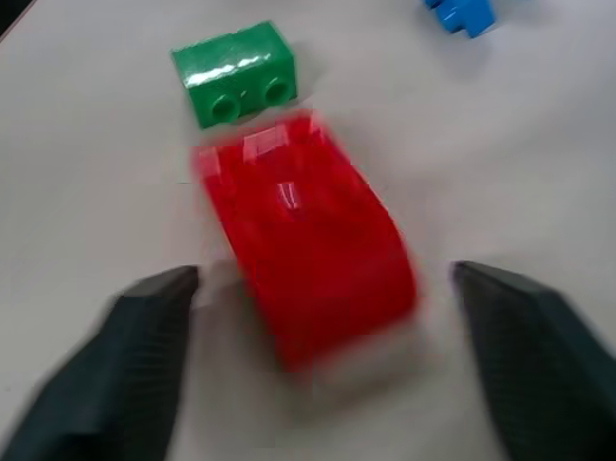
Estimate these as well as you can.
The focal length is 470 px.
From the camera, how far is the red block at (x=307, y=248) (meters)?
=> 0.090 meters
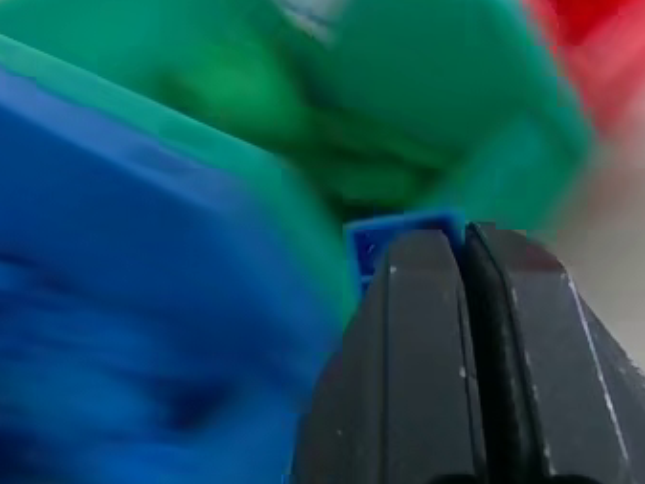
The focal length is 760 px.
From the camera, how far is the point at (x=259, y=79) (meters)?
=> 0.281 meters
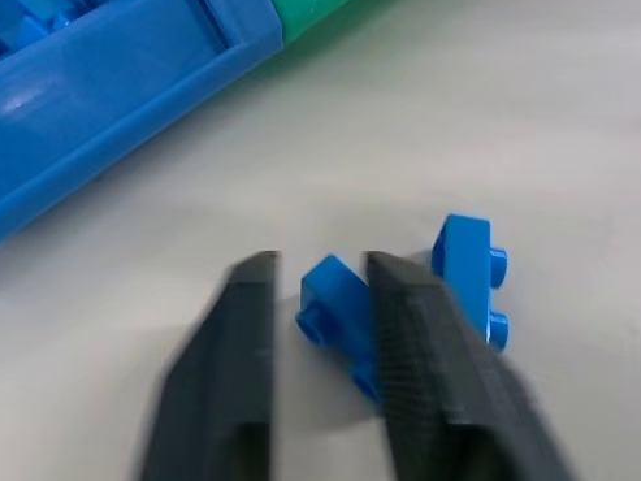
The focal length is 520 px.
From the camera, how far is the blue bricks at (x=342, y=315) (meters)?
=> 0.099 meters
